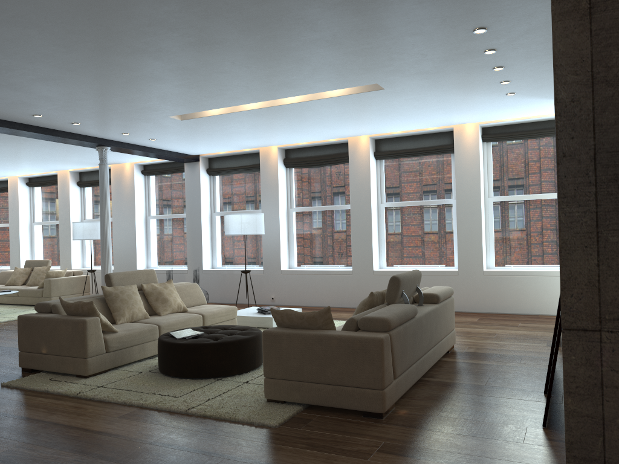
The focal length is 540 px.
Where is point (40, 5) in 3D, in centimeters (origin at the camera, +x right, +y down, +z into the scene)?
(-189, -159, 375)

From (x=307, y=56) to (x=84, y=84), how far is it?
8.12ft

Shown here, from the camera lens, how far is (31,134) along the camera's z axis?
7.72 m

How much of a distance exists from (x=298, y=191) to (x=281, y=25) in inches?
244

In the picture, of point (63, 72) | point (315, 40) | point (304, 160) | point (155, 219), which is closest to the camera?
point (315, 40)

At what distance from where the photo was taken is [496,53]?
16.7 ft

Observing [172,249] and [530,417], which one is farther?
[172,249]

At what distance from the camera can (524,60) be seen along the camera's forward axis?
209 inches

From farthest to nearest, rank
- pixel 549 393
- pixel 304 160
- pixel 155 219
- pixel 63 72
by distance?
pixel 155 219 → pixel 304 160 → pixel 63 72 → pixel 549 393

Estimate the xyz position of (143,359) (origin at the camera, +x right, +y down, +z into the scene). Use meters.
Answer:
(-1.81, 1.39, 5.84)

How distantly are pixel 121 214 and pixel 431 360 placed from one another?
8.86 m

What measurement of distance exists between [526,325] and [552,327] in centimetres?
33

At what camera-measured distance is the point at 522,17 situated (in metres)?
4.24

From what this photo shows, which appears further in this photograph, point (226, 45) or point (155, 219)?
point (155, 219)

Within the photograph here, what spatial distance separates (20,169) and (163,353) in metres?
9.04

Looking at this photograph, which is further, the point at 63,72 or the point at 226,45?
the point at 63,72

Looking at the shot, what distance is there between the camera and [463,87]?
6282 mm

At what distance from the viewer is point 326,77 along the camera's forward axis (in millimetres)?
5682

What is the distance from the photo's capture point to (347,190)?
9.92 m

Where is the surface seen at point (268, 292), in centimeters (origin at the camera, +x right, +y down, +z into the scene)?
(-79, 116, 1027)

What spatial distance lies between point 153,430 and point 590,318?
3.09m

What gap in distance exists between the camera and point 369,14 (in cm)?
408

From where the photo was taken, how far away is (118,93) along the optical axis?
607 cm
